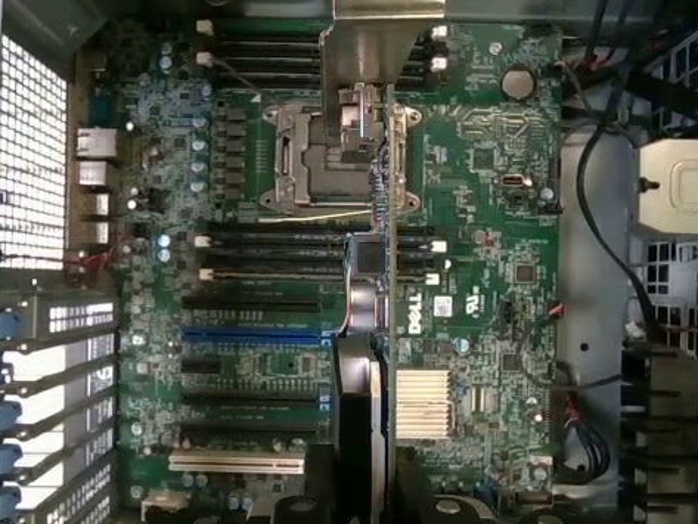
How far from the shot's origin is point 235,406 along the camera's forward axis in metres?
0.370

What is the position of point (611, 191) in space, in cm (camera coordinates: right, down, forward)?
(17.7, -4.7, 40.2)

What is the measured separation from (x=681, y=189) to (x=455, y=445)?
0.199 m

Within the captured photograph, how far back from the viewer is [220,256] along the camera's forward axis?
1.208ft

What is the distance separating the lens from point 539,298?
384 mm

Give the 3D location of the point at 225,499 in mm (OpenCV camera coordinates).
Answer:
(-80, 153, 365)

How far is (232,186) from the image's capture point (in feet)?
1.225

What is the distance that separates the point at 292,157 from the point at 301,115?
0.088 feet

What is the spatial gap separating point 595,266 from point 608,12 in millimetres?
159

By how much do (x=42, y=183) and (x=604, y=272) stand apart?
35.2cm

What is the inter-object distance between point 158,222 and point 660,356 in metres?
0.303

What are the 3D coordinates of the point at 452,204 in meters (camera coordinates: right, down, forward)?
(0.066, -0.037, 0.382)

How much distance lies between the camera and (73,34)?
0.314 meters

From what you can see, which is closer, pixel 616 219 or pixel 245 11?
pixel 245 11

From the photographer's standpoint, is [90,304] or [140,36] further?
[140,36]

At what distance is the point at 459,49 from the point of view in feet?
1.264

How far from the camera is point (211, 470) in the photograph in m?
0.356

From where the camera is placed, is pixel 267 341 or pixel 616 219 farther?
pixel 616 219

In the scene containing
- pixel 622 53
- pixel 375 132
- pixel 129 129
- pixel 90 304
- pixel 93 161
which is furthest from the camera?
pixel 622 53

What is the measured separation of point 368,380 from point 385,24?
0.086 metres

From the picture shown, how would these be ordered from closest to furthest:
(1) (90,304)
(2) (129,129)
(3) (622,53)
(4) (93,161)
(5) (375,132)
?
1. (5) (375,132)
2. (1) (90,304)
3. (4) (93,161)
4. (2) (129,129)
5. (3) (622,53)

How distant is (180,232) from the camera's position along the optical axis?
372 mm

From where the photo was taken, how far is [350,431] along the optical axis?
0.147 meters
